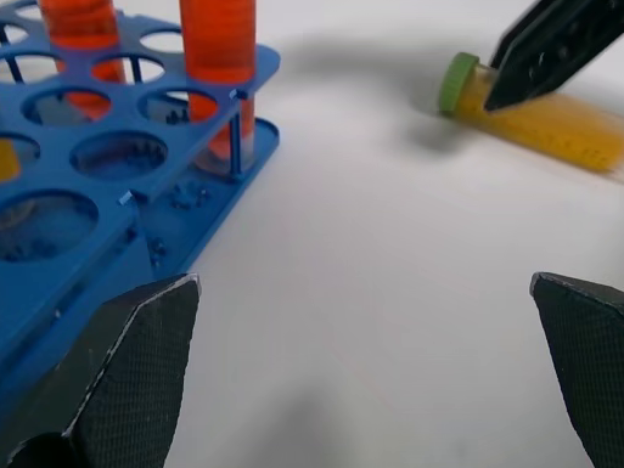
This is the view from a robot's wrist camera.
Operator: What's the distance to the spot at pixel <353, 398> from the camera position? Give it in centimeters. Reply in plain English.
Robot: The spot at pixel <353, 398> is at a depth of 14.0 centimeters.
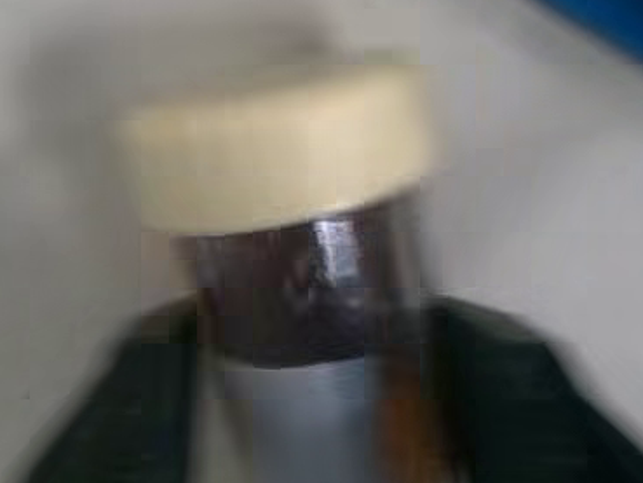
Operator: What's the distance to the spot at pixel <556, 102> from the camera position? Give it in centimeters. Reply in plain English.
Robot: The spot at pixel <556, 102> is at a depth of 9.8 centimeters.
